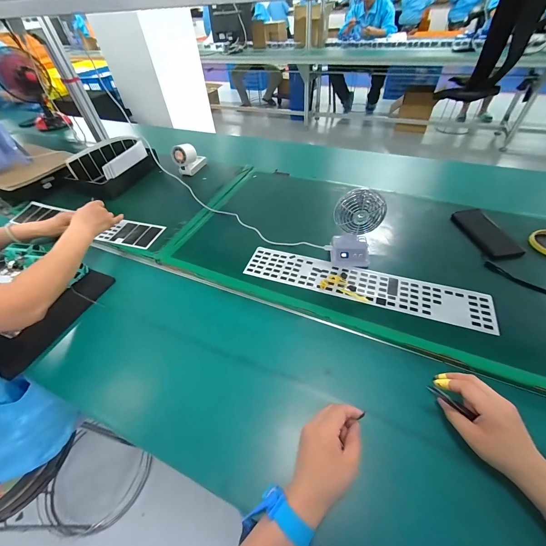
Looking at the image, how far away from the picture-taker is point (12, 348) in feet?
1.609

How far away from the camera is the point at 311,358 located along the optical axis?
0.457m

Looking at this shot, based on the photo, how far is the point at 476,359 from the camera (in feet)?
1.319

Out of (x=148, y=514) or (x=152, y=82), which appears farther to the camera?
(x=152, y=82)

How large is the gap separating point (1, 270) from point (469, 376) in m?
0.964

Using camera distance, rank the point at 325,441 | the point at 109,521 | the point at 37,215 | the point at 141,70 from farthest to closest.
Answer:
the point at 141,70 > the point at 109,521 > the point at 37,215 > the point at 325,441

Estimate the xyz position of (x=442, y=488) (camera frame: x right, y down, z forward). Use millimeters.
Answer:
(220, 281, 338)

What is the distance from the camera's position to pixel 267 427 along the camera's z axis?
403 millimetres

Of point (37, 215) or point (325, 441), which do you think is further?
point (37, 215)

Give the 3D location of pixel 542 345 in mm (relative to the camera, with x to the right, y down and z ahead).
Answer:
(538, 145, 518)

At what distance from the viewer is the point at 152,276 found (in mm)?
592

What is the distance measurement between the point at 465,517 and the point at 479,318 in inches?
11.28

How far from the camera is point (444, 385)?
14.53 inches

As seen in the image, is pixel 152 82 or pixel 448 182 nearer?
pixel 448 182

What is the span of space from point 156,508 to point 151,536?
0.067 meters

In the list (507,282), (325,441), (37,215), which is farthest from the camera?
(37,215)

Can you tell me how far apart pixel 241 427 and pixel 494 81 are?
49.0 cm

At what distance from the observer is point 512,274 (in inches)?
19.57

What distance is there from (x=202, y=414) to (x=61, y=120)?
5.479 feet

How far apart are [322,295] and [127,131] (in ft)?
5.898

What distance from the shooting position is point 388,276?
0.543 meters

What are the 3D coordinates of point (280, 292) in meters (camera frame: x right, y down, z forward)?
(0.015, 0.041, 0.536)

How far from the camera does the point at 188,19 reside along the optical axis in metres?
1.647
